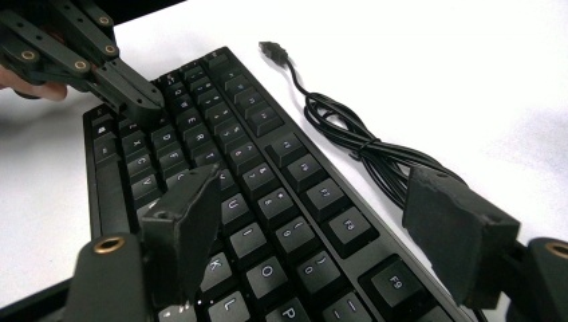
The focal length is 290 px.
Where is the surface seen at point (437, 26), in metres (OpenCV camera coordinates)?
(0.133, -0.117, 0.250)

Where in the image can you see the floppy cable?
[355,144]

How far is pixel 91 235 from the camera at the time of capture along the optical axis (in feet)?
0.51

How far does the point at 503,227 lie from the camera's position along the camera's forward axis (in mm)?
61

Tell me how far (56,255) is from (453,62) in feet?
0.96

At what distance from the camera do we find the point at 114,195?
0.543 ft

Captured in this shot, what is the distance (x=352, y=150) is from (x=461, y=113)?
0.08 metres

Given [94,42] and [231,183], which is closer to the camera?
[231,183]

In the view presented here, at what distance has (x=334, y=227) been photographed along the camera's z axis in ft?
0.41

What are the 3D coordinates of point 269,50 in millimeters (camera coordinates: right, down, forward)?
(-12, -96, 252)

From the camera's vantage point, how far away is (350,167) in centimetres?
17.2

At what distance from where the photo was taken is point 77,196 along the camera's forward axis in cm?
19.2

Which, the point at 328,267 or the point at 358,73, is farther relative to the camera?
the point at 358,73

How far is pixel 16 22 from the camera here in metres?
0.16

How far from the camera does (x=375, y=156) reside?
16.2 cm

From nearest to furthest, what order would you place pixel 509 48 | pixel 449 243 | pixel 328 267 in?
pixel 449 243 → pixel 328 267 → pixel 509 48

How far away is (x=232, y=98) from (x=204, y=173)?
122 millimetres

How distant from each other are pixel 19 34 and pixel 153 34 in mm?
191
